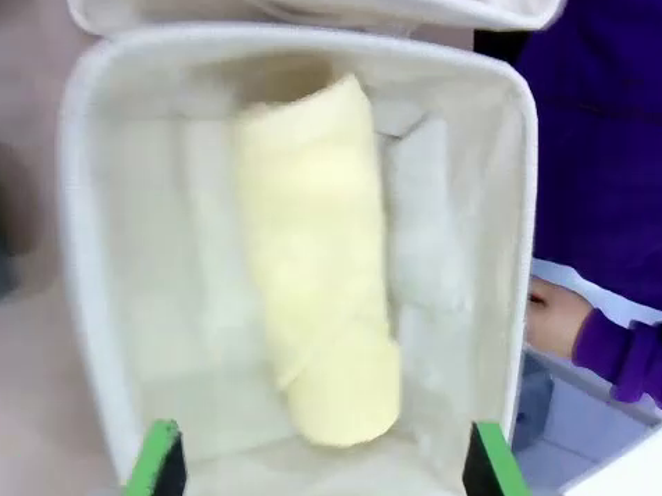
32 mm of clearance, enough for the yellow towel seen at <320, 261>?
No
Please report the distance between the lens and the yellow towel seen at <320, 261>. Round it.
Looks like 27 cm.
